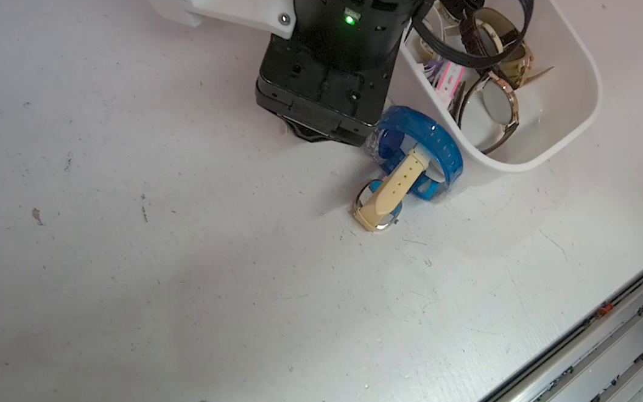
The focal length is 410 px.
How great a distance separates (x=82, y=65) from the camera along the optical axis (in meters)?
0.315

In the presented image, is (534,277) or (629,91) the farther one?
(629,91)

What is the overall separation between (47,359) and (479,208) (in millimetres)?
305

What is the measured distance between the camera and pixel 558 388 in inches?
11.46

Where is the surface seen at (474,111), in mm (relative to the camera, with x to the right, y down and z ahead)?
(140, -76, 353)

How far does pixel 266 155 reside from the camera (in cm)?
31.5

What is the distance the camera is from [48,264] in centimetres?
27.4

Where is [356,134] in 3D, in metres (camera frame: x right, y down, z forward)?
(0.022, -0.035, 0.234)

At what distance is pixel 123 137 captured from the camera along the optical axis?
304mm

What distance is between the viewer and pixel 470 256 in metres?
0.315

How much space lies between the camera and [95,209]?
0.287 m

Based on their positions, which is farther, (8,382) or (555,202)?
(555,202)

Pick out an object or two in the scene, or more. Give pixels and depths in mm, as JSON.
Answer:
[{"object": "blue watch", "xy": [441, 146], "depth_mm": 271}, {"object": "cream watch", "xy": [389, 201], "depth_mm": 261}]

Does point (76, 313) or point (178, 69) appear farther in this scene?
point (178, 69)

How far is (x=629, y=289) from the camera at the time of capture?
33.4 cm

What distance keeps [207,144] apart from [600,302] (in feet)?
1.134

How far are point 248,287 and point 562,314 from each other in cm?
25.4

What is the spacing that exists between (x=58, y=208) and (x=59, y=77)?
0.283ft
